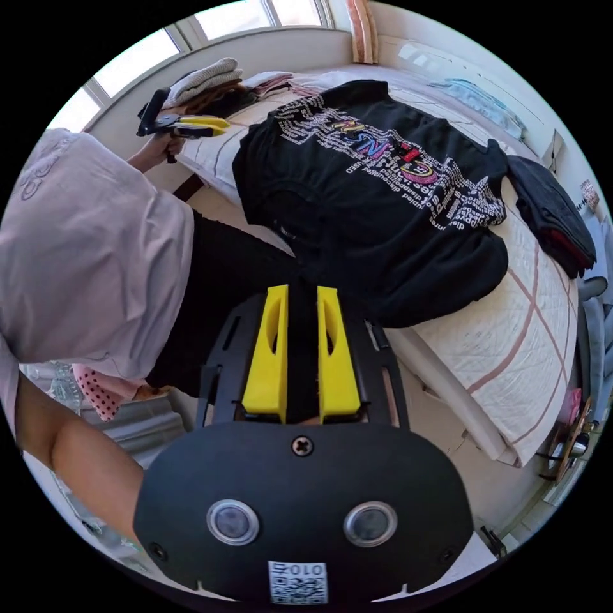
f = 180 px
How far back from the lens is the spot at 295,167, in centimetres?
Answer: 27.2 cm
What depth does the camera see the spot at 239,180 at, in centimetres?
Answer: 32.0 cm
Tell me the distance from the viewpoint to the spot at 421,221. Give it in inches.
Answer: 8.3 in
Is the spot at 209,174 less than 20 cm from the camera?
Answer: no
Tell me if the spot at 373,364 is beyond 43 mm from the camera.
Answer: yes
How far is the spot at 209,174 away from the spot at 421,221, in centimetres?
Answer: 60.7 cm
